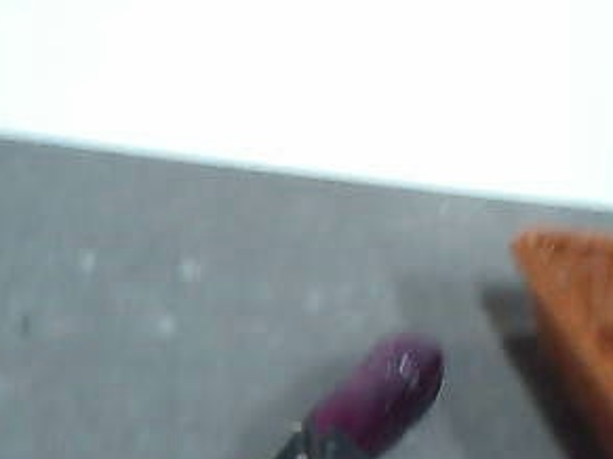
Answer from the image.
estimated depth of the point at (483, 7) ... 76.8 cm.
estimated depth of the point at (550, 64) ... 80.0 cm.
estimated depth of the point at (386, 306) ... 62.3 cm.
